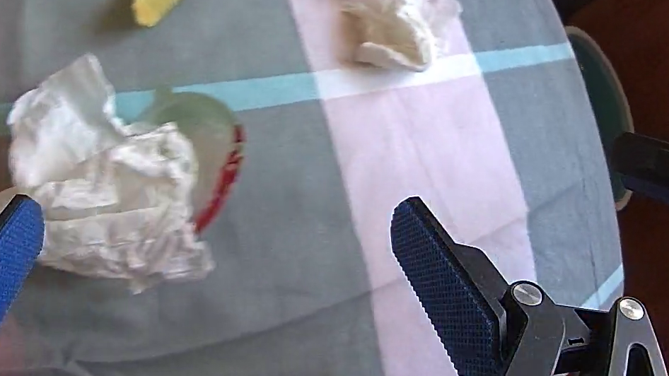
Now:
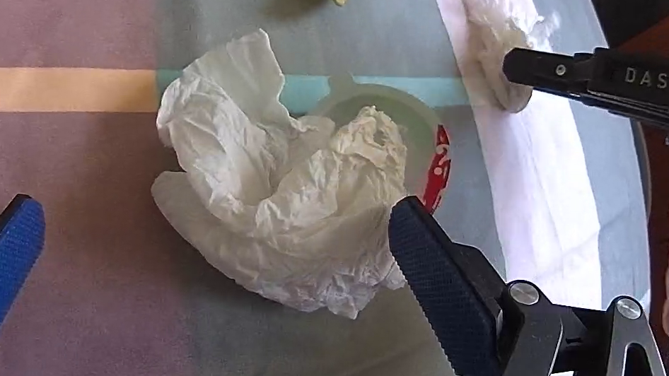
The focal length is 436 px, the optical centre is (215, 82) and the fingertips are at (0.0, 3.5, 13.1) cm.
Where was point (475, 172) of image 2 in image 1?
[320, 167]
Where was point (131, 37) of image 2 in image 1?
out of view
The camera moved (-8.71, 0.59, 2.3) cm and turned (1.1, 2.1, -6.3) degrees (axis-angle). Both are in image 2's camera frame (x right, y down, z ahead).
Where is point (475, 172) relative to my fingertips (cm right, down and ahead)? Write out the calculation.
Match in image 1: (320, 167)
Lens distortion: too large to triangulate
Depth by eye: about 18.1 cm
Right of the camera: about 12.7 cm
Down from the camera: about 4.4 cm
Offset = (right, down, depth) - fingertips = (12.7, 4.4, 18.1) - (0.0, 3.5, 13.1) = (12.7, 0.9, 5.0) cm
If I closed now, would that point be between the fingertips? no
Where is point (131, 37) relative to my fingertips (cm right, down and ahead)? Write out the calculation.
Match in image 1: out of view, so can't triangulate
Depth by eye: about 15.2 cm
Right of the camera = (x - centre x) * depth / focal length = (131 - 215) * 15.2 / 436 = -2.9 cm
Down from the camera = (y - centre y) * depth / focal length = (37 - 82) * 15.2 / 436 = -1.6 cm
Offset = (right, down, depth) - fingertips = (-2.9, -1.6, 15.2) - (0.0, 3.5, 13.1) = (-2.9, -5.1, 2.1) cm
If I closed now, would that point be between the fingertips? no
